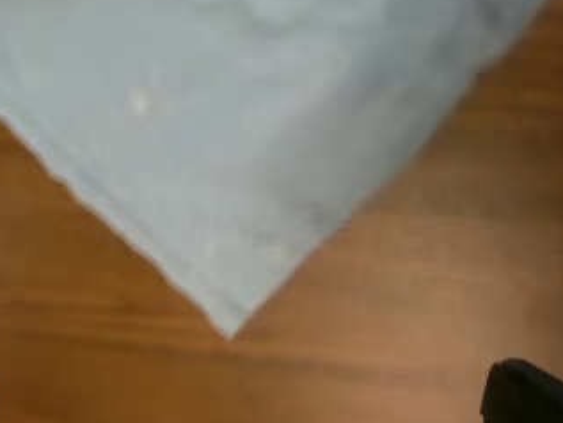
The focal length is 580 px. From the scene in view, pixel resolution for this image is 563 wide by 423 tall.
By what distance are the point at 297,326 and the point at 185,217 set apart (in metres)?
0.073

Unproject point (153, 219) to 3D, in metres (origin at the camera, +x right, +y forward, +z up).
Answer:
(-0.062, 0.276, -0.004)

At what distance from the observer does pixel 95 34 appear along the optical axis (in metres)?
0.241

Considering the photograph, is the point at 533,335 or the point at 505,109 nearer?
the point at 505,109

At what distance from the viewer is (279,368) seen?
0.290m

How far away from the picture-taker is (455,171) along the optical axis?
214 millimetres

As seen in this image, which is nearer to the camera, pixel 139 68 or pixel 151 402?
pixel 139 68

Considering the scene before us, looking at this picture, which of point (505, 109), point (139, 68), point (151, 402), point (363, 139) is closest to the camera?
point (505, 109)

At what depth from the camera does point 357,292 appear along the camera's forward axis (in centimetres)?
25.3

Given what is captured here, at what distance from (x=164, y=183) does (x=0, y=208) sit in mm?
117

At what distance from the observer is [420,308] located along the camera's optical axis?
24.5cm

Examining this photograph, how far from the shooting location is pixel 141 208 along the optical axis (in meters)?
0.276

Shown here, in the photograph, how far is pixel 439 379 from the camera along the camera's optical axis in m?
0.258

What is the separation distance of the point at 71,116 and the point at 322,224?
0.129 m

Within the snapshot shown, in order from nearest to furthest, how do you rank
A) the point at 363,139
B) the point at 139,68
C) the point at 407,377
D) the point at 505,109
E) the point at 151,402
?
the point at 505,109, the point at 363,139, the point at 139,68, the point at 407,377, the point at 151,402

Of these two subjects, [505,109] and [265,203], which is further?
[265,203]

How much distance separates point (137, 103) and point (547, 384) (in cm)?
20.6

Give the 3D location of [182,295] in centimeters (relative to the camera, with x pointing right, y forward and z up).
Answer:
(-5.1, 29.2, -4.3)

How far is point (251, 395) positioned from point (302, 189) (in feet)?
0.416

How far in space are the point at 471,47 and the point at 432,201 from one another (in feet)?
0.195

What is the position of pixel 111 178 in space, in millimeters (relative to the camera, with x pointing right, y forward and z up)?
(-83, 274, 16)

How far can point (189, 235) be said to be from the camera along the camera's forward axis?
0.272 meters

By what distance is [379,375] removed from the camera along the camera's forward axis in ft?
0.883
